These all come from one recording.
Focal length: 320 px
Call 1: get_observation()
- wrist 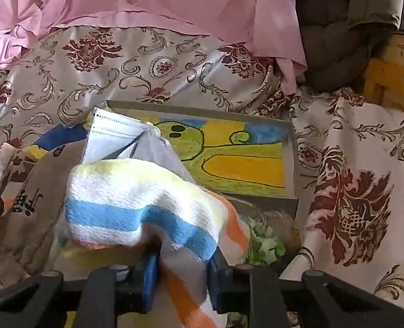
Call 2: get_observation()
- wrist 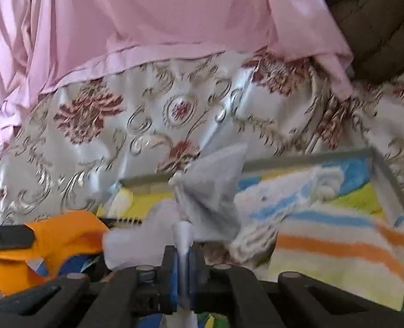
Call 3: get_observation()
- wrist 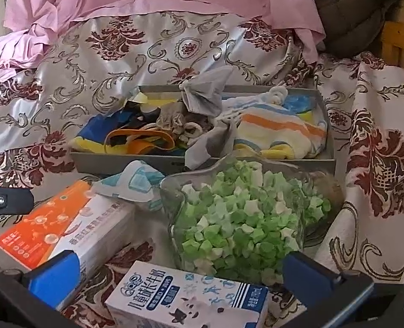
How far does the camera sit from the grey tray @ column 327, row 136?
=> Roughly 403 millimetres.
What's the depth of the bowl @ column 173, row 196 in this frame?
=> Roughly 288 millimetres.
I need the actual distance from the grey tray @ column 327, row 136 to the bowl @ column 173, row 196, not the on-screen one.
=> Roughly 236 millimetres.
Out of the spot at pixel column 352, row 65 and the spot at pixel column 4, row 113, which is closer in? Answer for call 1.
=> The spot at pixel column 4, row 113.
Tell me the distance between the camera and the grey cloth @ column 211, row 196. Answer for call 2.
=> Roughly 277 millimetres.
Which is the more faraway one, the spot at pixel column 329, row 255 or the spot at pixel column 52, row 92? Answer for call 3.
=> The spot at pixel column 52, row 92.
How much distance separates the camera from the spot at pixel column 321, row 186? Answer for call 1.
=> Roughly 318 millimetres.
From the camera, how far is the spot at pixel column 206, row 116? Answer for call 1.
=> Roughly 569 millimetres.
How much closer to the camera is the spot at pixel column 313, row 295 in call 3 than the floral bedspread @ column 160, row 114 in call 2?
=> 423 millimetres.
